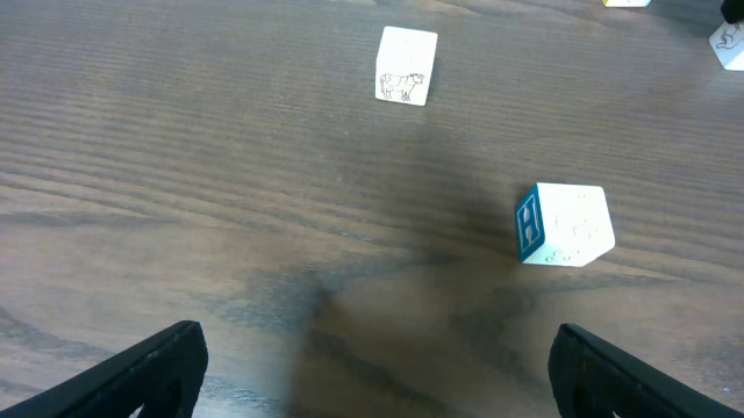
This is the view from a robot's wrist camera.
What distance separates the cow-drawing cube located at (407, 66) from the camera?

202 millimetres.

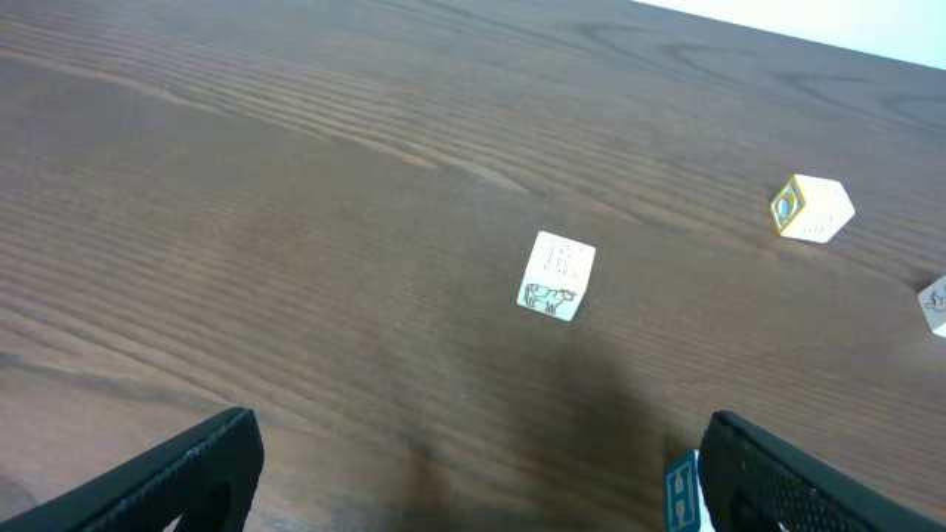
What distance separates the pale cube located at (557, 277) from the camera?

232 millimetres.

